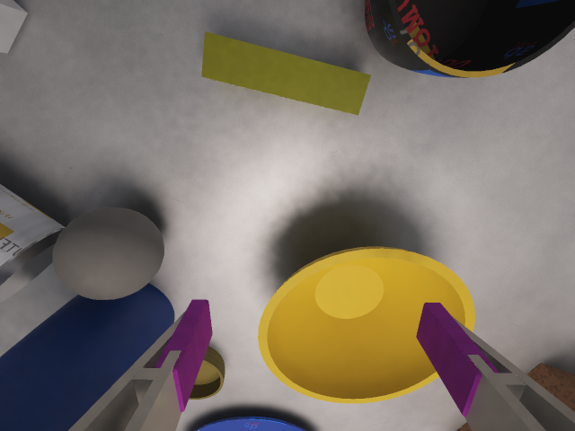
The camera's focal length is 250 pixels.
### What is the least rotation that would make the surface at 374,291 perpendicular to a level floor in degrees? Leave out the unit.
90

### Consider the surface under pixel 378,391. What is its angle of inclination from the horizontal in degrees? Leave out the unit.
67

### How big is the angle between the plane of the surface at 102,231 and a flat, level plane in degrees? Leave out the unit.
61

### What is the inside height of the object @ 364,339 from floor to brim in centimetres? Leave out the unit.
3.7

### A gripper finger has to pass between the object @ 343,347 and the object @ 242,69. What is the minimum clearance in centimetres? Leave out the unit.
6.1

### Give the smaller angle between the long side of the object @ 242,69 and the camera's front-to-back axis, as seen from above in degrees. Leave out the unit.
77

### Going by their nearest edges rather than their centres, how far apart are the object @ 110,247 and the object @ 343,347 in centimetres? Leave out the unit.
6.2

